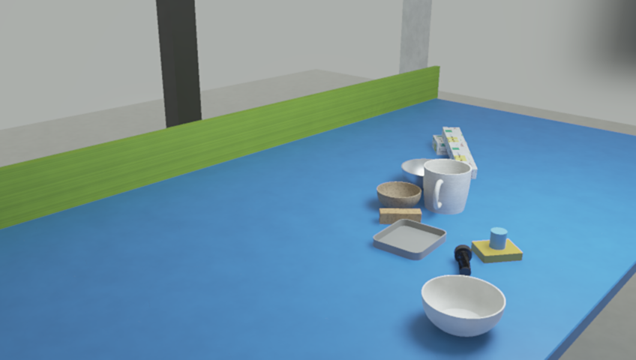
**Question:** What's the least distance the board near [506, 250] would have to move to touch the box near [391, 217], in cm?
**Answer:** 12.8 centimeters

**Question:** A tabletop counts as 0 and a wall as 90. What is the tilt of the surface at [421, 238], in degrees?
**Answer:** 0 degrees

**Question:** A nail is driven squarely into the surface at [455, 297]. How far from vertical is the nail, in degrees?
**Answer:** 52 degrees

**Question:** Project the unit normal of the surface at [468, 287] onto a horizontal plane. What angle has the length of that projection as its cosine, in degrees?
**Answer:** 15 degrees

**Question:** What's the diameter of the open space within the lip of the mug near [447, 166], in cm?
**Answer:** 9.4 centimeters

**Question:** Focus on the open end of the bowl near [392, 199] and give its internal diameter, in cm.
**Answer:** 8.9 centimeters

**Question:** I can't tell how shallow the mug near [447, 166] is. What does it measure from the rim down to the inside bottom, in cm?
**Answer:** 8.7 centimeters

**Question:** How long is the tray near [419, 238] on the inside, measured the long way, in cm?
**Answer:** 11.5 centimeters

